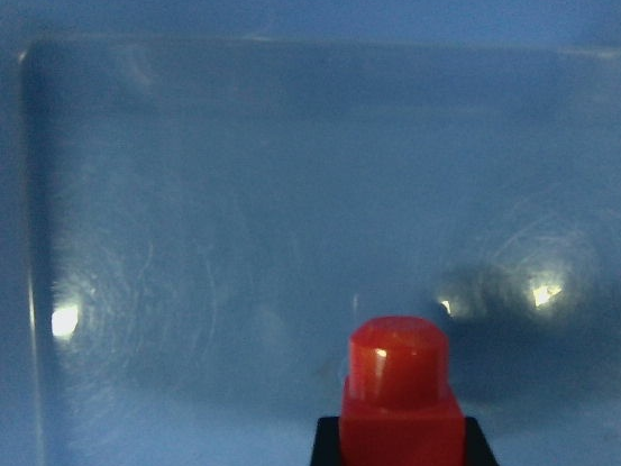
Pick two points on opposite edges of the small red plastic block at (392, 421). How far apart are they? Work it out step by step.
True size ~ 3.2 cm
Edges: (340, 421), (464, 421)
Apparent size = 464 - 340 = 124 px
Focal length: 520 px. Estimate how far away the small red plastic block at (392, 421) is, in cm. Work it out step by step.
Distance from the camera = focal length * true size / apparent size = 520 * 3.2 / 124 = 13.4 cm
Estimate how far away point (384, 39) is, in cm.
16.5
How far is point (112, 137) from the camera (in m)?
0.169
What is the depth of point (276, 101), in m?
0.168
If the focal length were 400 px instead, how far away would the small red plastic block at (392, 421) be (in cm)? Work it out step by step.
Distance from the camera = focal length * true size / apparent size = 400 * 3.2 / 124 = 10.3 cm
